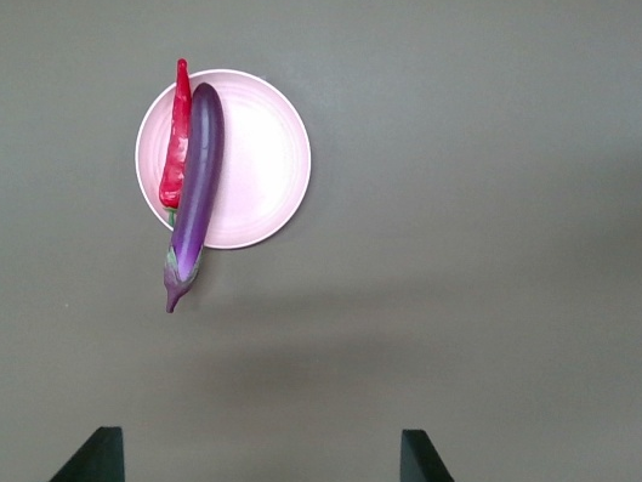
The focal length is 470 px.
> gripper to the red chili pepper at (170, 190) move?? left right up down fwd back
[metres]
Left by 0.128 metres, up by 0.110 metres, forward by 0.373 metres
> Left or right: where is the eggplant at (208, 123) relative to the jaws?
Left
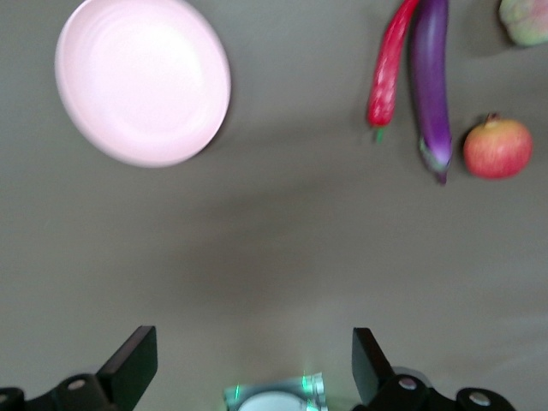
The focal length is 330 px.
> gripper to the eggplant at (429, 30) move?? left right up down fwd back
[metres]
Right by 0.184 metres, up by 0.246 metres, forward by 0.232 metres
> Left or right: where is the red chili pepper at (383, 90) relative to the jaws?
Right
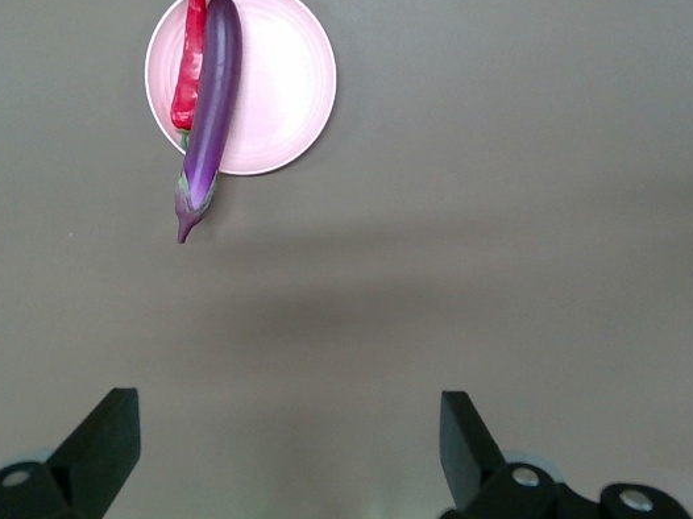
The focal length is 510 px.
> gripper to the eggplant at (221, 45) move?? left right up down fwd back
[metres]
Left by 0.090 metres, up by 0.191 metres, forward by 0.350 metres
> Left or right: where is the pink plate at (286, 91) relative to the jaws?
Left
